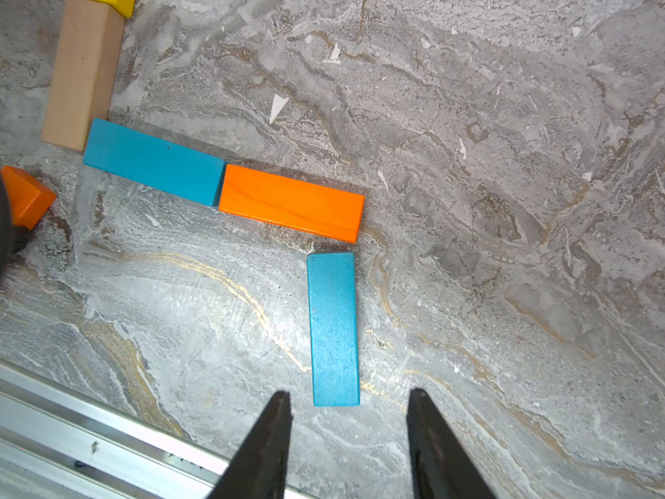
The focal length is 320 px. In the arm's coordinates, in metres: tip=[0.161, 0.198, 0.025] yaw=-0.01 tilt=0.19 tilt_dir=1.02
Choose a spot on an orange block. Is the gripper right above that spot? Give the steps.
Orange block: pixel (321, 211)
Where the gripper would land: (338, 264)
Error right in the image: about -0.009 m
Error up in the image: about 0.026 m
Image right, in the arm's axes = (cos(yaw), sin(yaw)) = (cos(-0.01), sin(-0.01)) = (1.000, -0.010)
Image up, in the arm's axes = (-sin(yaw), cos(yaw)) = (0.010, 1.000)
Move = error right * image right + error up * image up = -0.009 * (1.000, -0.010) + 0.026 * (0.010, 1.000) = (-0.009, 0.026) m
Target = tip + move = (0.161, 0.198) + (-0.009, 0.026) = (0.152, 0.224) m
Length of the move = sqrt((-0.009)^2 + 0.026^2) = 0.028 m
Lined up (within 0.02 m)? 0.028 >= 0.02, so no
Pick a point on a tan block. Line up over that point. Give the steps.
Tan block: pixel (93, 23)
Where the gripper would land: (338, 264)
Error right in the image: about -0.156 m
Error up in the image: about 0.132 m
Image right, in the arm's axes = (cos(yaw), sin(yaw)) = (cos(-0.01), sin(-0.01)) = (1.000, -0.010)
Image up, in the arm's axes = (-sin(yaw), cos(yaw)) = (0.010, 1.000)
Move = error right * image right + error up * image up = -0.156 * (1.000, -0.010) + 0.132 * (0.010, 1.000) = (-0.155, 0.134) m
Target = tip + move = (0.161, 0.198) + (-0.155, 0.134) = (0.006, 0.332) m
Length of the move = sqrt((-0.155)^2 + 0.134^2) = 0.205 m
Lined up before the move (within 0.02 m)? 0.205 >= 0.02, so no
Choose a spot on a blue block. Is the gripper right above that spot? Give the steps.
Blue block: pixel (163, 165)
Where the gripper would land: (338, 264)
Error right in the image: about -0.113 m
Error up in the image: about 0.049 m
Image right, in the arm's axes = (cos(yaw), sin(yaw)) = (cos(-0.01), sin(-0.01)) = (1.000, -0.010)
Image up, in the arm's axes = (-sin(yaw), cos(yaw)) = (0.010, 1.000)
Move = error right * image right + error up * image up = -0.113 * (1.000, -0.010) + 0.049 * (0.010, 1.000) = (-0.113, 0.050) m
Target = tip + move = (0.161, 0.198) + (-0.113, 0.050) = (0.048, 0.248) m
Length of the move = sqrt((-0.113)^2 + 0.050^2) = 0.124 m
Lined up (within 0.02 m)? 0.124 >= 0.02, so no
